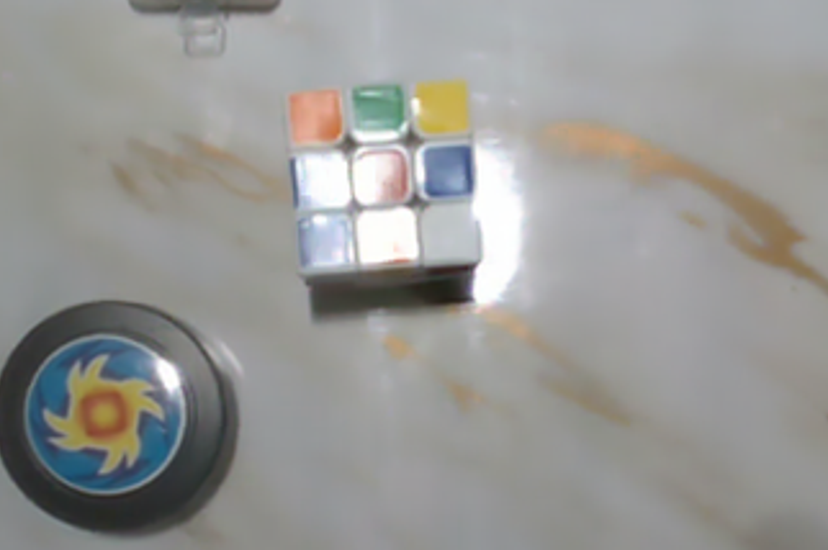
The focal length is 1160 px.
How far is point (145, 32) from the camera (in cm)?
39.4
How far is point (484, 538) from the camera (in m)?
0.392
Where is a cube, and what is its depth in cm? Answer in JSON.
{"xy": [379, 163], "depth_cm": 33.6}
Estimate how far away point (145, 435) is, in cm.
36.4
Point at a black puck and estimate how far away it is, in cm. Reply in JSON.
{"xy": [117, 412], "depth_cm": 36.4}
